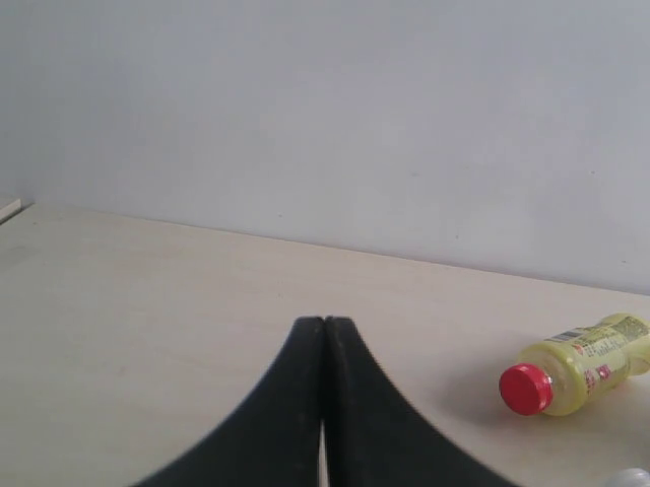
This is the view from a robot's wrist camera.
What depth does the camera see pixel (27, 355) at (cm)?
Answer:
about 42.7 centimetres
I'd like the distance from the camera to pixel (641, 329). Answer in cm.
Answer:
about 50.8 centimetres
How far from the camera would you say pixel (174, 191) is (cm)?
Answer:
about 68.4 centimetres
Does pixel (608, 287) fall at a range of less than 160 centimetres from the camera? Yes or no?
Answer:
yes
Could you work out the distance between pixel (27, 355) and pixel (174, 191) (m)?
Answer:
about 0.303 metres
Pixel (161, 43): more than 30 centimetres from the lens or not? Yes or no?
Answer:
yes
